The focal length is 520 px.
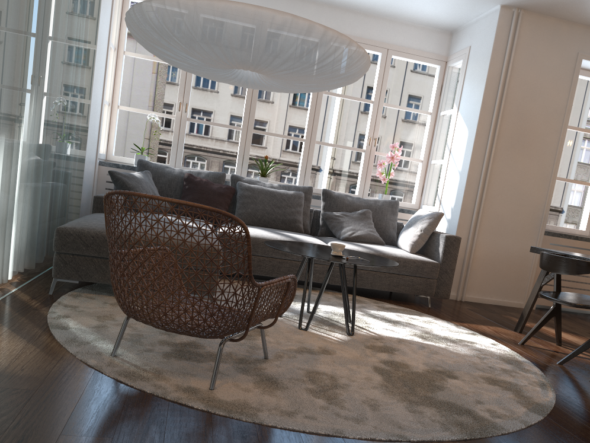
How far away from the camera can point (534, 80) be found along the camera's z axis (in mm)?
5135

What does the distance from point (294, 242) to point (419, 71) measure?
5431 centimetres

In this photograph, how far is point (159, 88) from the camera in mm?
59623

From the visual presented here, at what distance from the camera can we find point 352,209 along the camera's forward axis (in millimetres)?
5186

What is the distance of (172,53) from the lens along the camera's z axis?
10.1 ft

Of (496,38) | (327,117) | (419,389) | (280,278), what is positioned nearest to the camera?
(280,278)

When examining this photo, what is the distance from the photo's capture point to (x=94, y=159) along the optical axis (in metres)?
4.85

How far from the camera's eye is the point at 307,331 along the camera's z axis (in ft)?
9.99

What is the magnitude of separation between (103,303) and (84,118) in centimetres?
191

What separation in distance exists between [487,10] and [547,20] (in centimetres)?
55

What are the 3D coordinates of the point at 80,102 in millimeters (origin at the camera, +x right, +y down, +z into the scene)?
(-1639, -902, 4088)

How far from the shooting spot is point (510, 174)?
5.18 metres

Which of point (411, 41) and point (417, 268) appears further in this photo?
point (411, 41)

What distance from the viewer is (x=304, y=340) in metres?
2.85

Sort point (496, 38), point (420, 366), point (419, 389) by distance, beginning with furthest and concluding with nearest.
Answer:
point (496, 38), point (420, 366), point (419, 389)

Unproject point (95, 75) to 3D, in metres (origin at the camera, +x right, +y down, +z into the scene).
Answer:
(-1.67, -1.22, 4.47)

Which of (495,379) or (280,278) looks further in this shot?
(495,379)

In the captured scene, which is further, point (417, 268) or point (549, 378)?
point (417, 268)

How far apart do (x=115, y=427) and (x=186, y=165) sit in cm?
6066

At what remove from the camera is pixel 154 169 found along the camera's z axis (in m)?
4.88

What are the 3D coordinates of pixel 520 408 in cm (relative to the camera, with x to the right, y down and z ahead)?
(101, 84, 229)

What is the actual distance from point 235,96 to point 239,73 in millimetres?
58324

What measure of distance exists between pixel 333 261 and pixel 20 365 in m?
1.58
